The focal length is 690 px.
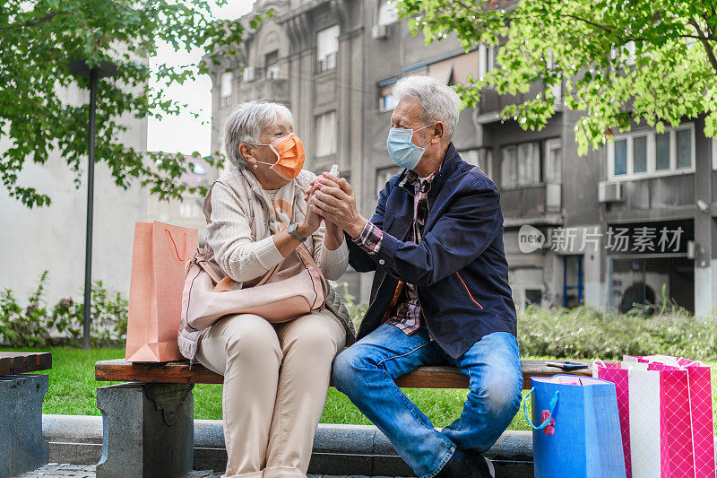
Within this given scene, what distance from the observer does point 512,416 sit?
8.37ft

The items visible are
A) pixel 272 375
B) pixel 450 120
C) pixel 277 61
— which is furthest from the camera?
pixel 277 61

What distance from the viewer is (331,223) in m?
2.84

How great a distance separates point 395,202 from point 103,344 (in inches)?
245

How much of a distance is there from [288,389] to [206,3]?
16.7ft

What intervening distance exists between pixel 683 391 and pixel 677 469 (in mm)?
274

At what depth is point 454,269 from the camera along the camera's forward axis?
8.91ft

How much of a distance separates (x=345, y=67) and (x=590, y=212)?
586 centimetres

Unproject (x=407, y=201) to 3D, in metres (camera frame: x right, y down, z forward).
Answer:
(0.22, -0.17, 3.08)

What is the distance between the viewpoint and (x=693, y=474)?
2391 mm

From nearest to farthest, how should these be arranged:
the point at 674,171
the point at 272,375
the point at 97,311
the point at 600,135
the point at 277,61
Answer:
the point at 272,375 < the point at 600,135 < the point at 97,311 < the point at 674,171 < the point at 277,61

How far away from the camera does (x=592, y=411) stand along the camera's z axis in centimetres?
236

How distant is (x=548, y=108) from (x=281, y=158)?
4846 mm

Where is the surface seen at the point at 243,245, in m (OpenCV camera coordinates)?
(-0.46, 0.03, 2.75)

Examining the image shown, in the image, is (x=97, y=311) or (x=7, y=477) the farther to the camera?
(x=97, y=311)

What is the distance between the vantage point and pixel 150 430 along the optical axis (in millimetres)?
3012

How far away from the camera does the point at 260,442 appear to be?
97.7 inches

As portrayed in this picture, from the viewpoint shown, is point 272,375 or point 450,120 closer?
point 272,375

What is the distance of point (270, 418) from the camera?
2.53m

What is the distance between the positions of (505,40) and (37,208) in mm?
8223

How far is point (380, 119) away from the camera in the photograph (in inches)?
547

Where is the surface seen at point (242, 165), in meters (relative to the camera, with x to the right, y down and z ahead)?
(-0.52, -0.33, 3.06)
